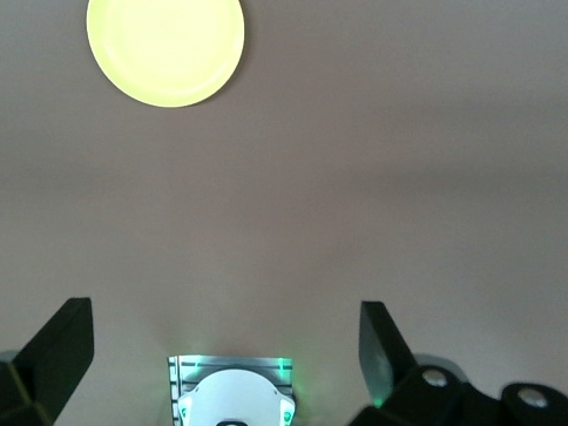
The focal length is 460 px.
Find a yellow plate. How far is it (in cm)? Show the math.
Position in the image: (166, 22)
Edges: (87, 26), (243, 26)
Span in the image = 243 - 87 = 156 px
Physical span ≈ 18.5 cm
Depth = focal length * physical span / span in the image = 460 * 18.5 / 156 = 54.6 cm
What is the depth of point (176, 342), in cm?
70.2
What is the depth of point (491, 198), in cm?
61.1
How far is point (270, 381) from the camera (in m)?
0.71
